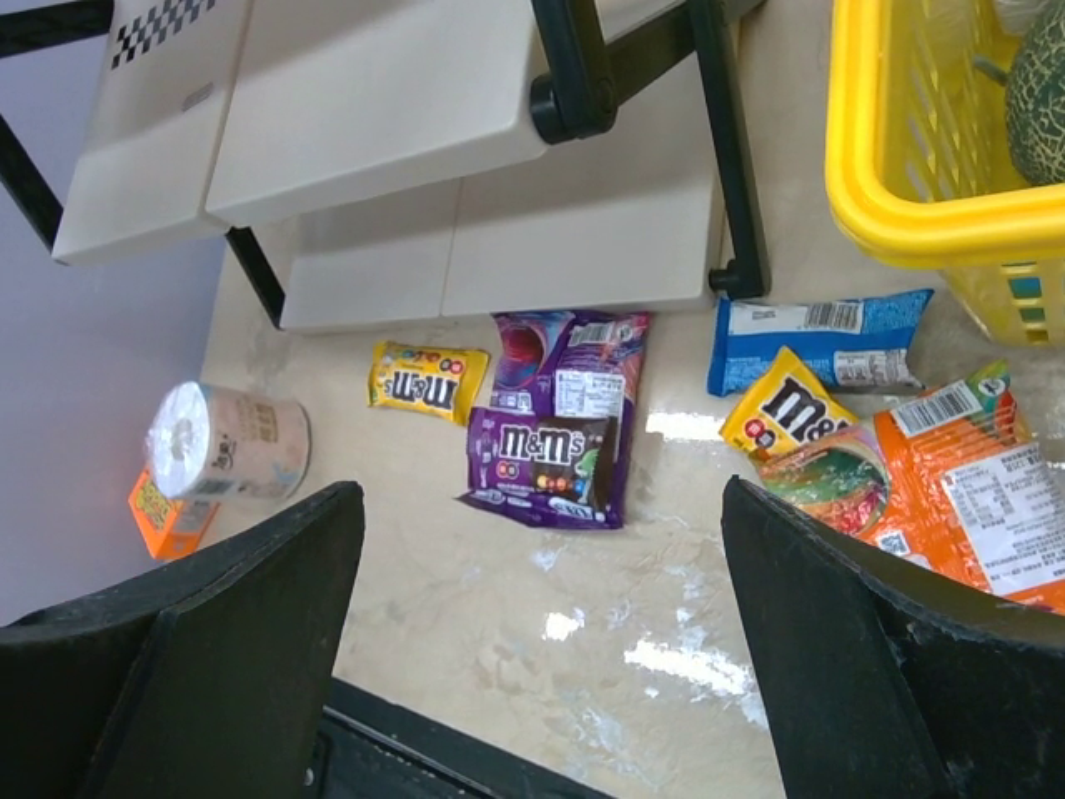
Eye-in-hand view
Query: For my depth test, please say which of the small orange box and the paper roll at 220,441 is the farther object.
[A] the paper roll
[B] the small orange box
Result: [B] the small orange box
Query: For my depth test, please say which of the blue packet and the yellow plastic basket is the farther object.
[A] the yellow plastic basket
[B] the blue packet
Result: [B] the blue packet
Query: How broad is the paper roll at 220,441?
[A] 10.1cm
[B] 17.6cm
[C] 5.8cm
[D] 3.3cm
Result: [A] 10.1cm
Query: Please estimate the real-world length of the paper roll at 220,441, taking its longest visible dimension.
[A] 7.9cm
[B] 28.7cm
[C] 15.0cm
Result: [C] 15.0cm
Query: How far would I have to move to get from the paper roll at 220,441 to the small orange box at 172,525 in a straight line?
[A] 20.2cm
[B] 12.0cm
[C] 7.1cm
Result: [A] 20.2cm
